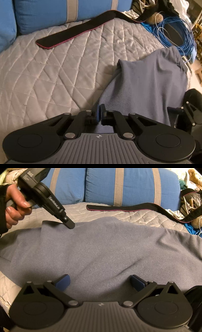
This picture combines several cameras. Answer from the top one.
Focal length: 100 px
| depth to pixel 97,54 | 26.9 centimetres |
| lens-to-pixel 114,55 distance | 28.3 centimetres |
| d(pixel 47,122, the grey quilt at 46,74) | 15.5 centimetres |
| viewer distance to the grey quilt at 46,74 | 19.5 centimetres |
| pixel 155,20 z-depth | 44.5 centimetres |
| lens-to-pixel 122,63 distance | 22.0 centimetres |
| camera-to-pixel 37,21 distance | 22.5 centimetres |
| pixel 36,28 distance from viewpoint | 24.1 centimetres |
